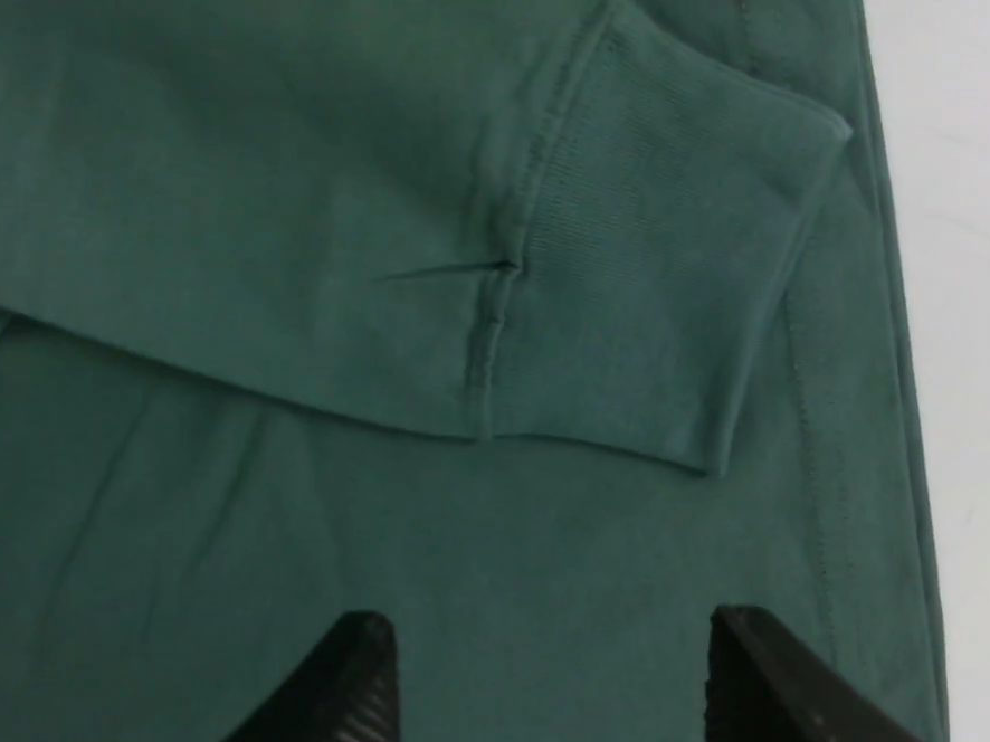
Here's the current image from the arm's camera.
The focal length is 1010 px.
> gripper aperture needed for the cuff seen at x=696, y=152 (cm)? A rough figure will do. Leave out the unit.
6
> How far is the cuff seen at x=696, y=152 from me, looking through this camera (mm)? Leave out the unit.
223
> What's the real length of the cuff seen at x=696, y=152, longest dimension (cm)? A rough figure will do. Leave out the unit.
9
